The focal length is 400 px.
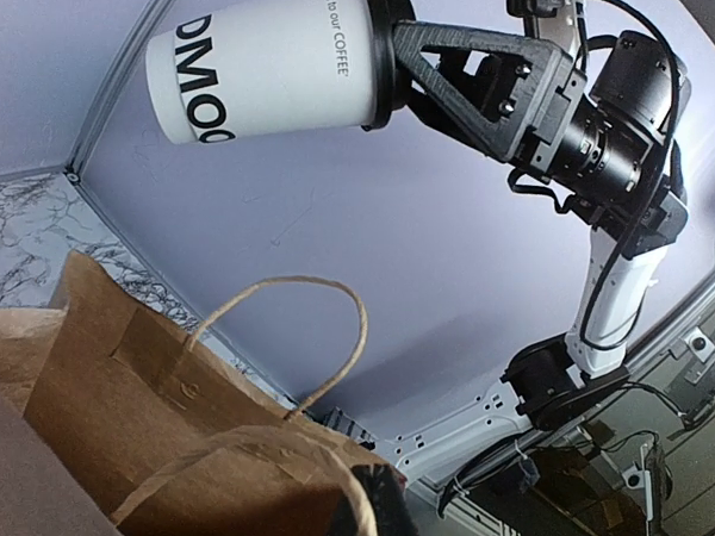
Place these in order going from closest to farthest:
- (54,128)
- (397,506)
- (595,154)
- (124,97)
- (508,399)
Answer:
1. (397,506)
2. (595,154)
3. (508,399)
4. (54,128)
5. (124,97)

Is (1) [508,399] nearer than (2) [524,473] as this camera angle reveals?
Yes

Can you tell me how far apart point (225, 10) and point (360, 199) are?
18.09 inches

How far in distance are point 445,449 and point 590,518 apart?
139.51 inches

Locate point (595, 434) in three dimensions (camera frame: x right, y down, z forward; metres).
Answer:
(0.426, 0.299, 0.595)

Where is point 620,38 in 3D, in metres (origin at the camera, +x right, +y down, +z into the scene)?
(0.180, -0.160, 0.206)

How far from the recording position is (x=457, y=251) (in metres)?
0.598

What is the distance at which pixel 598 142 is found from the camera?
0.703 feet

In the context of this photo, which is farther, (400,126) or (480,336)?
(480,336)

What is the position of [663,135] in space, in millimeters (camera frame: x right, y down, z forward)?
(208, -91, 210)

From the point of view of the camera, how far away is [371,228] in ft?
2.013

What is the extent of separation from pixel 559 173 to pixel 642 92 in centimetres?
8.4

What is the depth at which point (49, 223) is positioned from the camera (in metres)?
0.532

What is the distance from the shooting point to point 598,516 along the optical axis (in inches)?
103.54

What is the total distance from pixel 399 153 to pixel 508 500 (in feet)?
8.896

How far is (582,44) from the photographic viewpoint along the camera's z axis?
0.181m

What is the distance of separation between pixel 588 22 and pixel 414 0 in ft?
0.852

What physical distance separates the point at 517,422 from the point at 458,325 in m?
0.244

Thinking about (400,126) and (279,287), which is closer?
(400,126)

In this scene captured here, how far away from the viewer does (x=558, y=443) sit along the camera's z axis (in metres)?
0.615

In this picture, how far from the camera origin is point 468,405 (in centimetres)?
44.5

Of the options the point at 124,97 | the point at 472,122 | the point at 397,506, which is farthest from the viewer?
the point at 124,97

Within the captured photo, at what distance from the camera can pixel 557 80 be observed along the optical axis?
159mm
